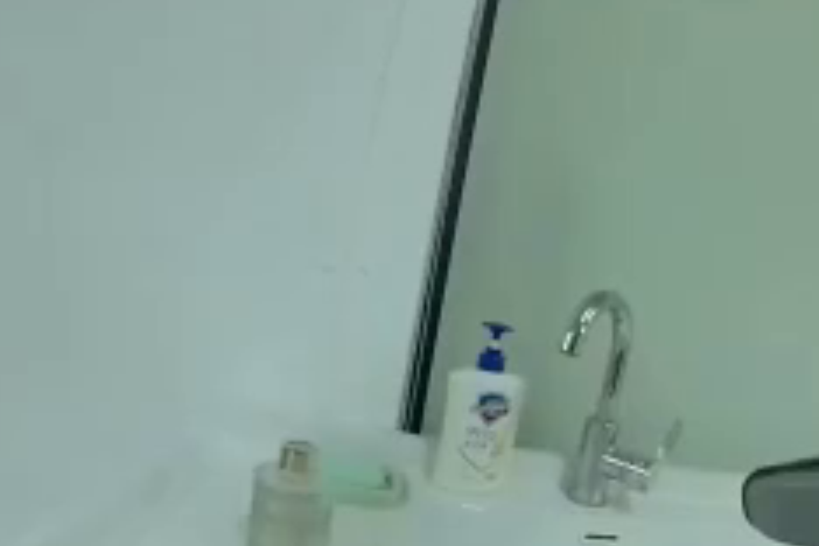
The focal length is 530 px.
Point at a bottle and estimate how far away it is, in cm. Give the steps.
Pixel: (481, 393)
Endpoints: (465, 488), (500, 324)
Apparent span = sqrt((500 - 465)^2 + (488 - 324)^2) = 168 px
Physical span: about 19.8 cm
Distance from the camera = focal length * physical span / apparent span = 530 * 19.8 / 168 = 62.5 cm
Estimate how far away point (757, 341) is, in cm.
87.6
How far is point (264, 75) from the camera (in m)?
0.630
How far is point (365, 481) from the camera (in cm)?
57.6
